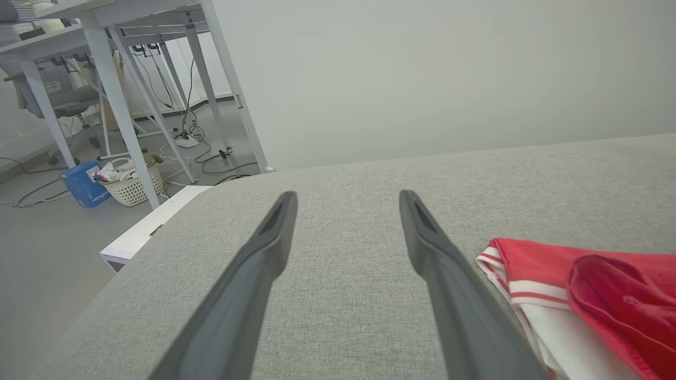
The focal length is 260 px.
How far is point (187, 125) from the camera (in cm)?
225.7
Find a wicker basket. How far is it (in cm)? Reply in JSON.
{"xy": [132, 182], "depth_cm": 117.3}
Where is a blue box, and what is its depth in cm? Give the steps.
Location: (84, 185)
Edges: (76, 165), (99, 203)
Size in the image = sqrt((99 - 76)^2 + (203 - 165)^2) = 44 px
Real size ≈ 21.9 cm
Depth = focal length * real size / size in the image = 260 * 21.9 / 44 = 129.4 cm
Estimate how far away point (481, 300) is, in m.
0.061
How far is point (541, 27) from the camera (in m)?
0.478
